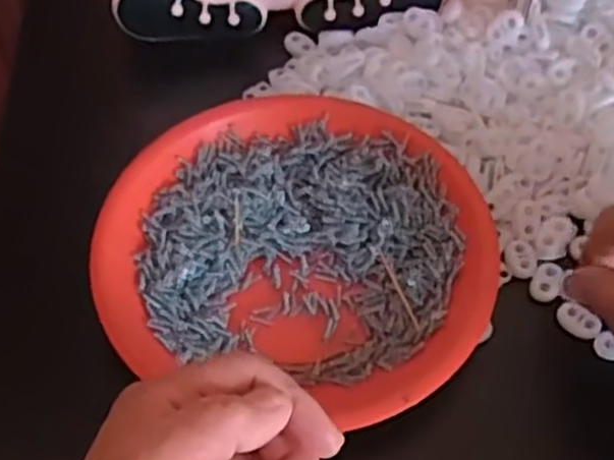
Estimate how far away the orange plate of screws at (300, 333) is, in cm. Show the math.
Edges: (89, 262), (500, 262)
Actual span ≈ 21.0 cm
Span in the image = 500 - 89 = 411 px
Focal length ≈ 790 px
Distance from the camera = focal length * actual span / span in the image = 790 * 21.0 / 411 = 40.4 cm
